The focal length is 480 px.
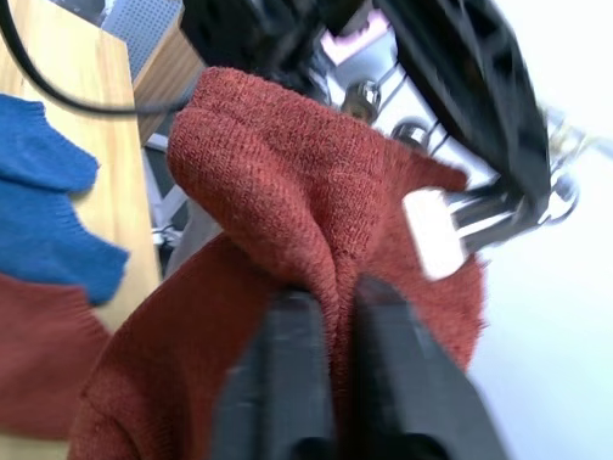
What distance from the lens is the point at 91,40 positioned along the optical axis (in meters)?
0.486

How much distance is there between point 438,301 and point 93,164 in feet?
1.077

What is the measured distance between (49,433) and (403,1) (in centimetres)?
24.1

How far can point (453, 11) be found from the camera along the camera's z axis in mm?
114

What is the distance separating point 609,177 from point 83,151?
2.848ft

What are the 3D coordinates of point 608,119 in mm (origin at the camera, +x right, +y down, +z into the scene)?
(552, -201, 882)

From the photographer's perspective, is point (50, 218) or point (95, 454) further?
point (50, 218)

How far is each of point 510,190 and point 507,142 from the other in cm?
1.3

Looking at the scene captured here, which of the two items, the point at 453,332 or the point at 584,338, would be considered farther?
the point at 584,338

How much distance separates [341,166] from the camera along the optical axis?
107mm

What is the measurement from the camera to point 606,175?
33.86 inches

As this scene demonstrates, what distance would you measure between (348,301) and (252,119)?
0.046 metres

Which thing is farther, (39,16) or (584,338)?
(584,338)

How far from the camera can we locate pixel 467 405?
64 mm

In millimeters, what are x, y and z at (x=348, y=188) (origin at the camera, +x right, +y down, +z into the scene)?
(9, -9, 104)

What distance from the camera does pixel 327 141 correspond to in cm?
10.9

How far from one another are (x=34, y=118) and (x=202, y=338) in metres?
0.320

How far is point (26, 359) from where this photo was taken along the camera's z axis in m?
0.231

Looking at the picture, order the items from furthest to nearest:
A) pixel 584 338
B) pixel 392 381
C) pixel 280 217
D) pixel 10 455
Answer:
pixel 584 338 > pixel 10 455 > pixel 280 217 > pixel 392 381

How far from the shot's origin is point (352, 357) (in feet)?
0.257

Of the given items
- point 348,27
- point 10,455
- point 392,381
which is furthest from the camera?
point 10,455

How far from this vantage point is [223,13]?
147 mm

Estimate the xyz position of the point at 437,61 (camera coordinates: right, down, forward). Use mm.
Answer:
(32, -42, 119)
